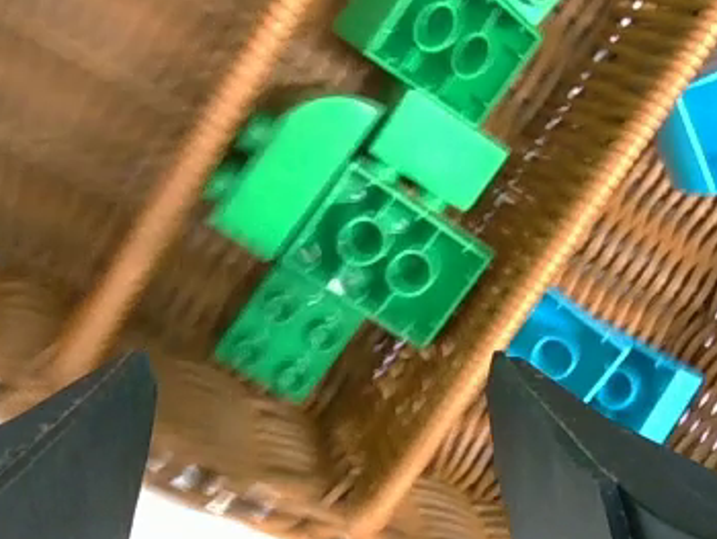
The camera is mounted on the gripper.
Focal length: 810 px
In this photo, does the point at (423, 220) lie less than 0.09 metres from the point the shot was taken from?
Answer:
no
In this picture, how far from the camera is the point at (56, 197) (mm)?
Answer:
Depth: 226 millimetres.
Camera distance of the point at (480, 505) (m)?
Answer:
It's 0.275 metres away.
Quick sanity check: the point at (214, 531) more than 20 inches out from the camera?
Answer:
no
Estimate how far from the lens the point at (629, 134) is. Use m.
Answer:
Depth: 0.196 metres.
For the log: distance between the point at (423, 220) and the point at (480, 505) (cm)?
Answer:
My estimate is 11.4 centimetres.
